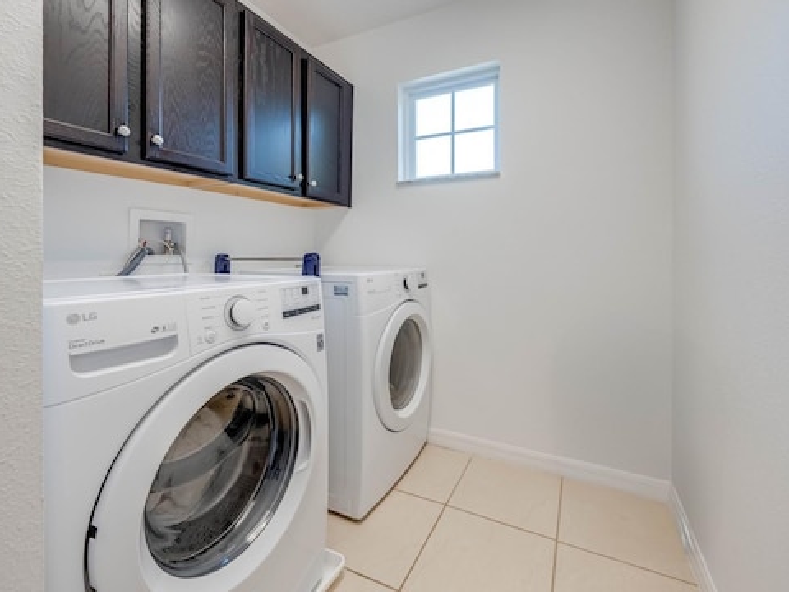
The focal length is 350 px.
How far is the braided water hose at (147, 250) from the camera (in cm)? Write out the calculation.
Edge pixels: (117, 272), (187, 266)
True size ~ 27.1 cm
Apparent size = sqrt((187 - 117)**2 + (272 - 266)**2) = 70 px
Distance from the camera = focal length * true size / apparent size = 350 * 27.1 / 70 = 135.5 cm
